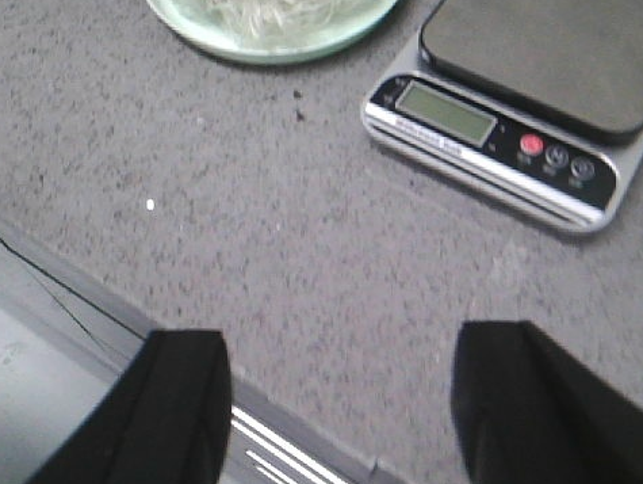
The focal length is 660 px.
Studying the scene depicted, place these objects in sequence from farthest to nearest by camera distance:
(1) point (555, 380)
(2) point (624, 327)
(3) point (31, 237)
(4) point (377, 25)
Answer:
(4) point (377, 25) → (3) point (31, 237) → (2) point (624, 327) → (1) point (555, 380)

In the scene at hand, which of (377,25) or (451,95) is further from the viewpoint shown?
(377,25)

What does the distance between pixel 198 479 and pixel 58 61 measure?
0.40m

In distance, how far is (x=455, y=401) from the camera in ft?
0.37

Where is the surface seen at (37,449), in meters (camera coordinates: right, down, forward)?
(-0.480, 0.347, 1.167)

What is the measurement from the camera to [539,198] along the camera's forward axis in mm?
349

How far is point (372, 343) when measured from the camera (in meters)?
0.34

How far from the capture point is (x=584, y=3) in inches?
15.40

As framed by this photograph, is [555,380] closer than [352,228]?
Yes

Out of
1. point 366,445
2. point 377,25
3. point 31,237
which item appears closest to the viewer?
point 366,445

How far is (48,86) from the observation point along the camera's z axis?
416mm

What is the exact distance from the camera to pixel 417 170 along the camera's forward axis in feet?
1.25

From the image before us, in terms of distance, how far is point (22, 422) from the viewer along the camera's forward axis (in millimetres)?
1187

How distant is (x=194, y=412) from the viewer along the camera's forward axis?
0.294ft

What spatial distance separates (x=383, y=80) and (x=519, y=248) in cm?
12.3

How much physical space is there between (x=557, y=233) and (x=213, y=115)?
21.1cm

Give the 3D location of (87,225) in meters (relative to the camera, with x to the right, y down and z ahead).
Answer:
(-0.129, -0.009, 0.370)

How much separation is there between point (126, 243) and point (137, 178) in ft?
0.14

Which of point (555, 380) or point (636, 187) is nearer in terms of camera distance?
point (555, 380)

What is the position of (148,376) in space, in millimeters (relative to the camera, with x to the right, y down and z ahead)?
(-25, 19, 98)

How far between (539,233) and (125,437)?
1.027ft

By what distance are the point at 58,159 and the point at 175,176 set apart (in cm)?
7.0

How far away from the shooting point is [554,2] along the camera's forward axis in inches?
15.45
